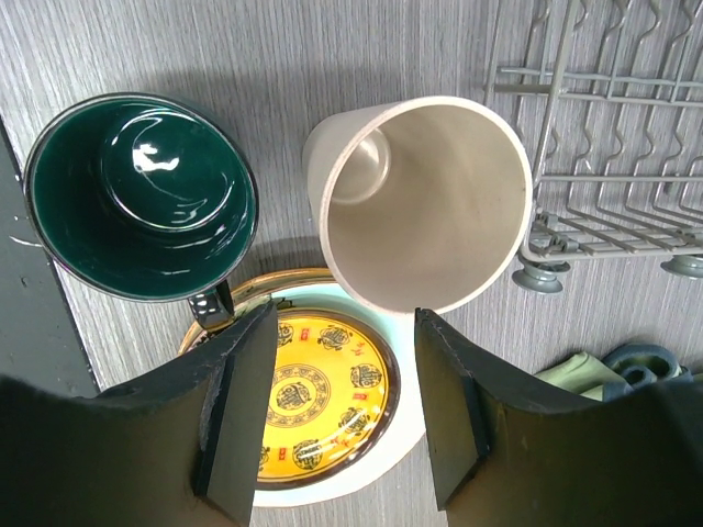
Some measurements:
To grab the beige cup, do I steer left or right? -> right
How far does the dark green mug sit from the gripper fingertips? -> 15.9 cm
Forward gap along the gripper's pointing direction between gripper tips and the beige cup? -> 11.6 cm
